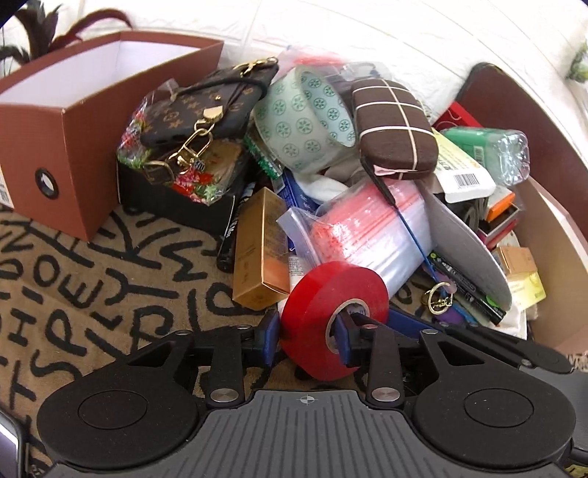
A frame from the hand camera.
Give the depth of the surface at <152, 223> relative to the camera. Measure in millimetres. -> Estimated at 200 mm.
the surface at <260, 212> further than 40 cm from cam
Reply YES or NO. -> NO
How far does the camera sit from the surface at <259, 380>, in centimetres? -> 15.3 cm, roughly.
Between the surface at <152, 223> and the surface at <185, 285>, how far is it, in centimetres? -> Roughly 6.6 cm in a straight line.
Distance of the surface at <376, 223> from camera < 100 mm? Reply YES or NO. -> NO
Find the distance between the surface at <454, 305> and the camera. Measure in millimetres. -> Depth: 226 mm.
